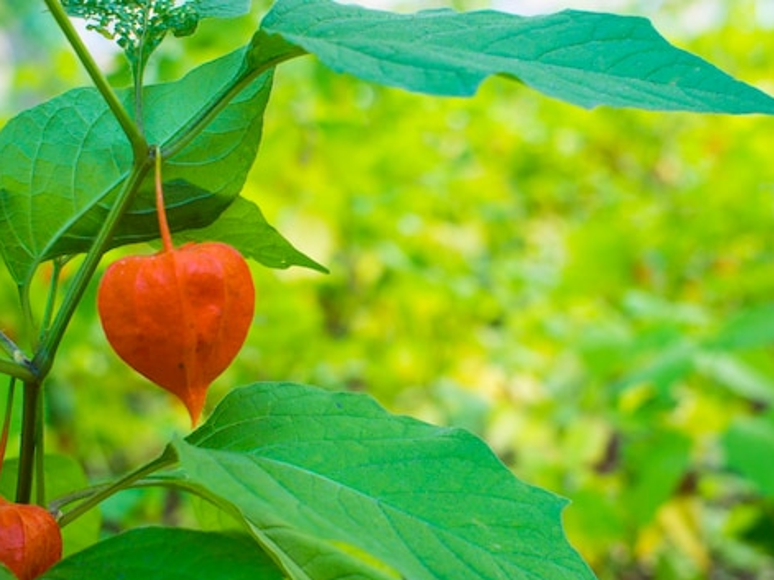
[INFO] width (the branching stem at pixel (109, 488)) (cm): 0.3
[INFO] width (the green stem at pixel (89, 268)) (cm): 0.5
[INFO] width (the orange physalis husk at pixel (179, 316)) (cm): 4.6
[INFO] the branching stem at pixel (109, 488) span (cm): 4.1
